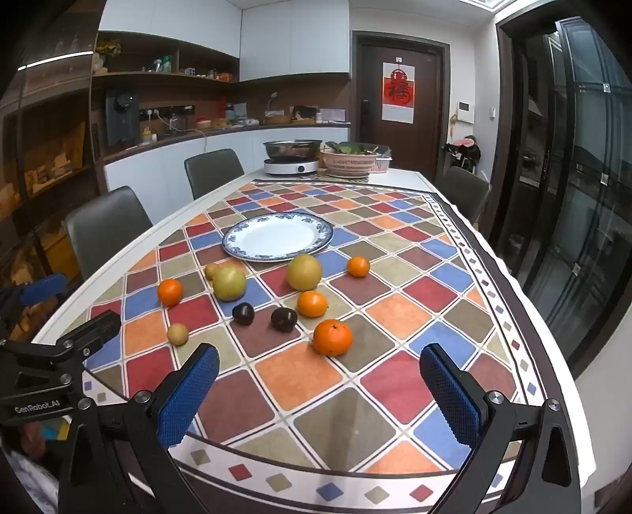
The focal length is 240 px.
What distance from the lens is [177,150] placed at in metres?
1.114

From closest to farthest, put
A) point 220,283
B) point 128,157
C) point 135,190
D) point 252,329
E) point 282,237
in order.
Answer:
point 252,329 → point 220,283 → point 282,237 → point 128,157 → point 135,190

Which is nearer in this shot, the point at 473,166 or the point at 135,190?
the point at 135,190

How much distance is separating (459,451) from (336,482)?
4.43 inches

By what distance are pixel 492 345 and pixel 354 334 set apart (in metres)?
0.186

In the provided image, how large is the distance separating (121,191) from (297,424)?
107.8cm

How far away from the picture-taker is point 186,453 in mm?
146

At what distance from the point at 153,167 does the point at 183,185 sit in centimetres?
26.6

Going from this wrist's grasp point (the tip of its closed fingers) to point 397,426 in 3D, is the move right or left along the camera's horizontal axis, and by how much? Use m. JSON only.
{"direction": "right", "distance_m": 0.069}

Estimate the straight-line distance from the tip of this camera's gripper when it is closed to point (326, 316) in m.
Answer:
0.172

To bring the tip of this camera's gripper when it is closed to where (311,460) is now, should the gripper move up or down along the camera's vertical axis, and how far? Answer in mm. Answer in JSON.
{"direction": "down", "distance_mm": 116}

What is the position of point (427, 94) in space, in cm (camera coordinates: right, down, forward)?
(110.3, -182.4, 182.6)

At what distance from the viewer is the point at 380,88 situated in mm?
1895

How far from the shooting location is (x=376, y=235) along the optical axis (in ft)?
1.622

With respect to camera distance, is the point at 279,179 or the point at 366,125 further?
the point at 366,125

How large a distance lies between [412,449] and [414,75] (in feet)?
9.227

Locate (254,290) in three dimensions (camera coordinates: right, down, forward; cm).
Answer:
(-9.4, 2.6, 34.2)

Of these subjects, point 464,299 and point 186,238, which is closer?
point 464,299

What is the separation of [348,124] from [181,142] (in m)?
1.476

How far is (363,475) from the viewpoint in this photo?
0.142 meters

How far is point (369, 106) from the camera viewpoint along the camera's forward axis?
203.2 centimetres

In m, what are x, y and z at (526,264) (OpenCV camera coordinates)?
(1.427, -0.055, 1.229)

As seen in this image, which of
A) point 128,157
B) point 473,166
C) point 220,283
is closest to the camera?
point 220,283

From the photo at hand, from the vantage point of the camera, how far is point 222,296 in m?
0.306

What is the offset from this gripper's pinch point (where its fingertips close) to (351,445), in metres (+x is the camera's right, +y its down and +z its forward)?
(0.026, 0.108, 0.038)

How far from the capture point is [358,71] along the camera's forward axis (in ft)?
5.854

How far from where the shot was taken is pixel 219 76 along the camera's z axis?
158.9 cm
